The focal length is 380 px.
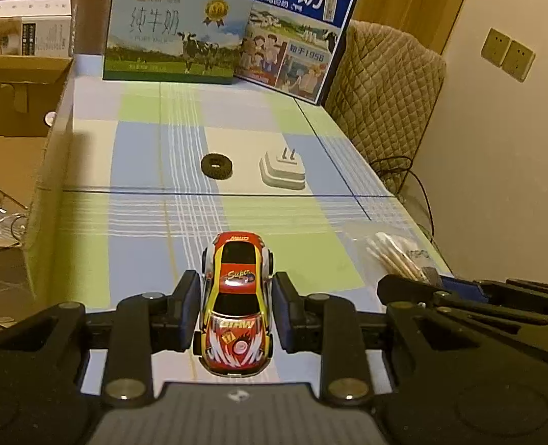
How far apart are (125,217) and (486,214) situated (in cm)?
94.7

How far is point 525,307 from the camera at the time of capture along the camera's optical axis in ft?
0.601

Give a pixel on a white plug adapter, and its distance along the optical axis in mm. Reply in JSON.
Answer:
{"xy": [283, 171], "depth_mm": 551}

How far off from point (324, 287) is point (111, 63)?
0.557 m

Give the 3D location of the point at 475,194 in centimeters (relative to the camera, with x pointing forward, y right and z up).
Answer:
(98.9, 58.6, 6.9)

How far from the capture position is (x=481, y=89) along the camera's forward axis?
926 millimetres

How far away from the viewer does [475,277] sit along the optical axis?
39.38 inches

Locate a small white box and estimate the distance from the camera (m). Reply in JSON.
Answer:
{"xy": [26, 28], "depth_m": 0.495}

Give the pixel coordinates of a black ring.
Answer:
(217, 166)

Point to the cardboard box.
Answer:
[44,191]

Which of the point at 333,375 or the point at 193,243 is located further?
the point at 193,243

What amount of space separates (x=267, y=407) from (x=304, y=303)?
0.177 ft

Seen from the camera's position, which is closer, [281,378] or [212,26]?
[281,378]

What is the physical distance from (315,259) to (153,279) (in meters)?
0.201

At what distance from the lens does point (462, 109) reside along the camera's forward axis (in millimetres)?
1000

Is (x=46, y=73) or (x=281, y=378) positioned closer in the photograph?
(x=281, y=378)

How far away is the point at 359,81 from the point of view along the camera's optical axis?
0.927m

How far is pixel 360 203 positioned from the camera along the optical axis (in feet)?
1.959

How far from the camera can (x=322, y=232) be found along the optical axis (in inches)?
20.39

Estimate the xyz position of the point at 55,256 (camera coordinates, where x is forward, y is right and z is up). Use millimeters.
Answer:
(352, -227, -40)

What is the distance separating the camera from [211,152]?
580 millimetres
